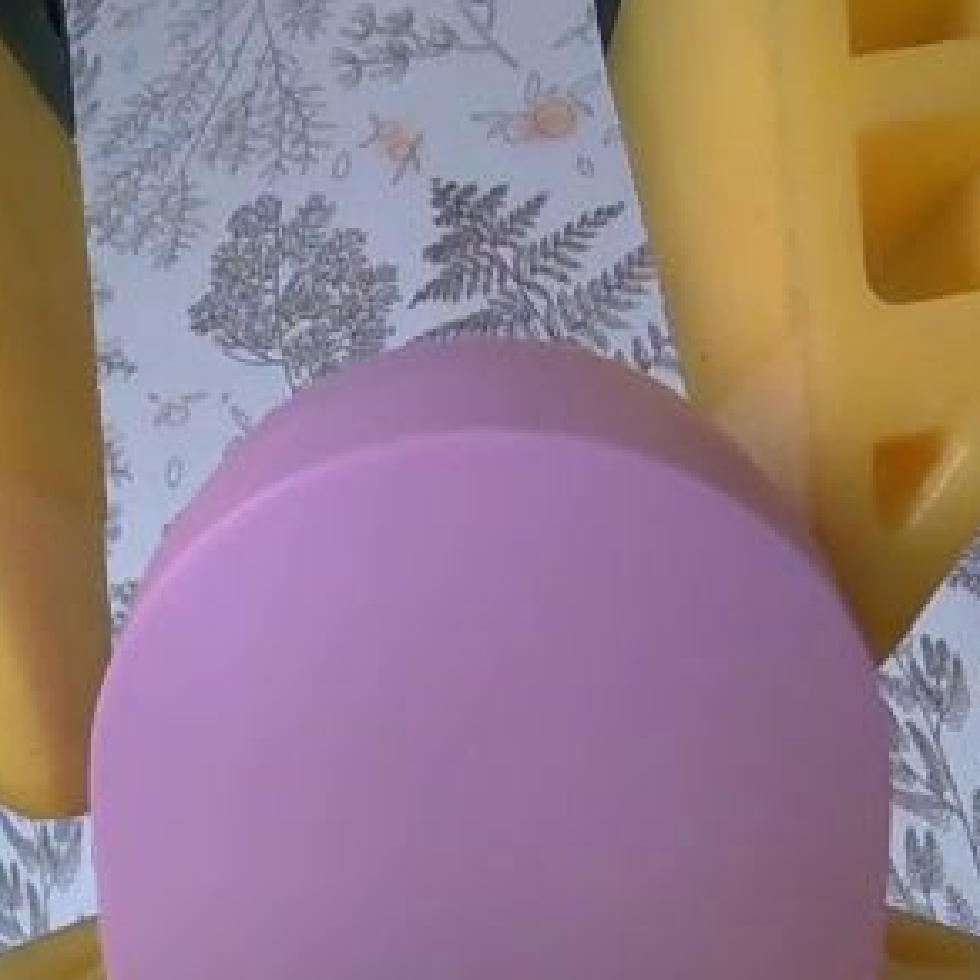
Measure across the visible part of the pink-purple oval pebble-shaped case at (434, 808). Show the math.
Actual size ≈ 3.9 cm
Endpoints: (95, 808), (887, 808)
Size in pixels = 887 − 95 = 792 px
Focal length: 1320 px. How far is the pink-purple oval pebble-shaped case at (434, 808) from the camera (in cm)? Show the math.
Distance = focal length × actual size ÷ size in pixels = 1320 × 3.9 ÷ 792 = 6.5 cm
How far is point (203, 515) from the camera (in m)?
0.063
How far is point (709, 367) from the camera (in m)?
0.082
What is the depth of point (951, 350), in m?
0.072
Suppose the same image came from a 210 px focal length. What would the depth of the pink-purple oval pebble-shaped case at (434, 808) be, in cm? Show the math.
Distance = focal length × actual size ÷ size in pixels = 210 × 3.9 ÷ 792 = 1.0 cm
